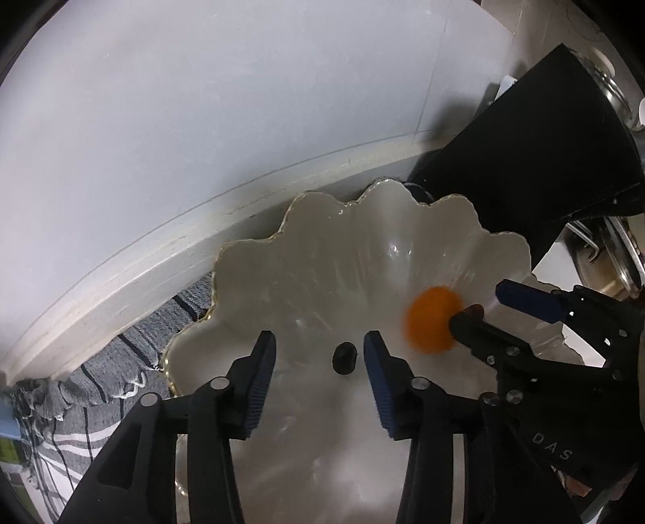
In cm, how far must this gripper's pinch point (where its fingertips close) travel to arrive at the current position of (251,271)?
5.4

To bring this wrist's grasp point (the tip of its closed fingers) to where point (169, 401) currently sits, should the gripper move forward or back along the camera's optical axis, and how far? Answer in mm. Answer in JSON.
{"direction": "back", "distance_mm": 59}

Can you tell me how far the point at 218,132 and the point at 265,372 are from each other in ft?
0.45

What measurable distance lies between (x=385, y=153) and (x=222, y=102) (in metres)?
0.17

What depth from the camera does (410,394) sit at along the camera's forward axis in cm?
7.2

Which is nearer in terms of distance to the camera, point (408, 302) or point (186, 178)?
point (186, 178)

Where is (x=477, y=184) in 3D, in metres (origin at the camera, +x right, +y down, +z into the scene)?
(0.141, -0.081, 0.179)

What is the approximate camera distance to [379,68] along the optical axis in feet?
0.46

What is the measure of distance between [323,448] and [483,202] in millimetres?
237

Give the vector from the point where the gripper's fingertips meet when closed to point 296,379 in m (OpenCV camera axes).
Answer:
(-0.015, 0.036, 0.026)

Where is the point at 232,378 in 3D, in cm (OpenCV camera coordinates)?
(-3.2, 3.9, 8.2)

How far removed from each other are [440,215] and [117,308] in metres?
0.27

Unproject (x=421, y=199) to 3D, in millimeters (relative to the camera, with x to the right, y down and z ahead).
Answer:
(90, -66, 199)

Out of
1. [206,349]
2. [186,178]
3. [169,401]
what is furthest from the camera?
[186,178]

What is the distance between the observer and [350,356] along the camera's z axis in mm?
151

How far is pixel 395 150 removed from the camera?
0.23 metres

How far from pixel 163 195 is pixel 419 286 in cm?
20.1

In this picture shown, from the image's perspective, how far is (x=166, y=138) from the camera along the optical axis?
106 millimetres

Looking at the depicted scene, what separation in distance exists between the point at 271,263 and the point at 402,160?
7.23 inches

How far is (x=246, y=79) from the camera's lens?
0.10 m

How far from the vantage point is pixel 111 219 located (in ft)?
0.39

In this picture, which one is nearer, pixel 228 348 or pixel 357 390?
pixel 228 348

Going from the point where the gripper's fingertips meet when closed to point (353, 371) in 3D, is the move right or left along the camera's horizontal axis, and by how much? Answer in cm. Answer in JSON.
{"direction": "right", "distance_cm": 2.4}

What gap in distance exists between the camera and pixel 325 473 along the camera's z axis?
125mm

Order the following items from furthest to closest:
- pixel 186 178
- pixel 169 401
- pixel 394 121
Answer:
pixel 394 121 > pixel 186 178 > pixel 169 401

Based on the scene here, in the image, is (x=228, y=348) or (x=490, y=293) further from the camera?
(x=490, y=293)

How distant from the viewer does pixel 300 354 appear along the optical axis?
16.3 cm
